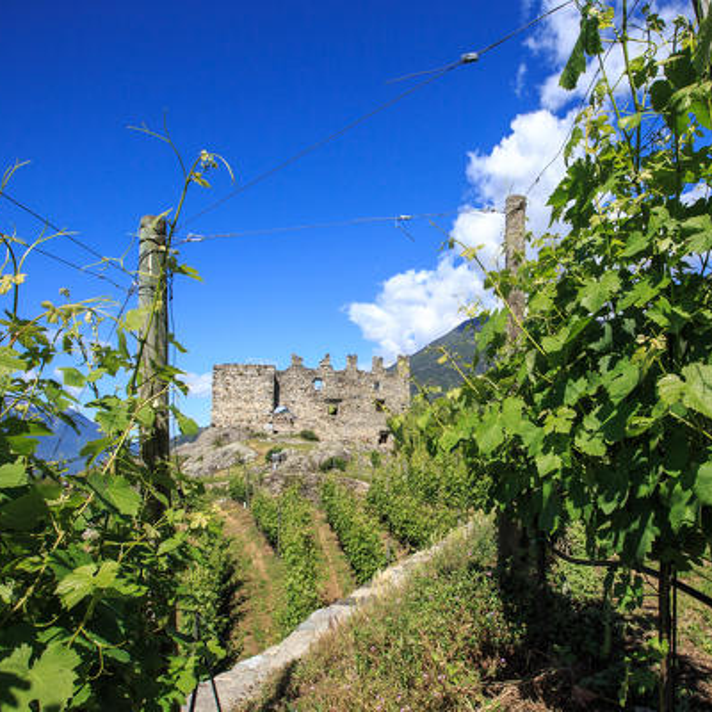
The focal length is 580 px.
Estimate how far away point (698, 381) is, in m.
2.010
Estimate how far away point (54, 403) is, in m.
2.030
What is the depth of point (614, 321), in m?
2.221
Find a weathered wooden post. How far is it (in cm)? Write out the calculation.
Position in the image: (509, 531)
Endpoints: (513, 196), (520, 584)
Size in the image = √((520 - 513)² + (584 - 196)²) = 388 px
Physical size ≈ 220.0 cm
Distance from the camera = focal length × physical size / size in the image = 580 × 220.0 / 388 = 328.9 cm
